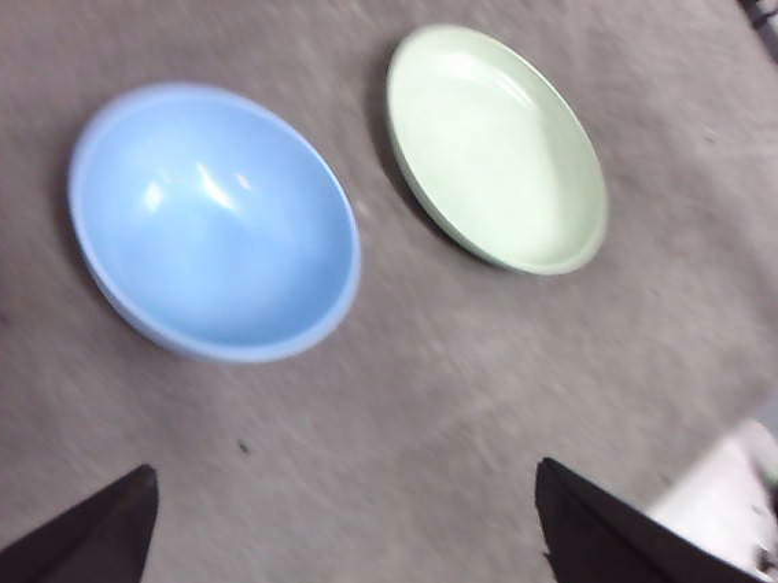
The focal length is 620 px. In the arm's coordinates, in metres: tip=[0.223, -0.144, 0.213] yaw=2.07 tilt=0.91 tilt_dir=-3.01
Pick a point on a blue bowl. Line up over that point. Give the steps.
Blue bowl: pixel (213, 224)
Going straight down, the gripper lands at: (168, 574)
Error right in the image: about -0.004 m
Error up in the image: about 0.175 m
Image right, in the arm's axes = (cos(yaw), sin(yaw)) = (cos(2.07), sin(2.07)) = (-0.479, 0.878)
Image up, in the arm's axes = (-sin(yaw), cos(yaw)) = (-0.878, -0.479)
Move = error right * image right + error up * image up = -0.004 * (-0.479, 0.878) + 0.175 * (-0.878, -0.479) = (-0.152, -0.087) m
Target = tip + move = (0.223, -0.144) + (-0.152, -0.087) = (0.071, -0.231) m
Length of the move = sqrt((-0.152)^2 + (-0.087)^2) = 0.175 m
Already lined up (within 0.02 m)? 0.175 >= 0.02, so no
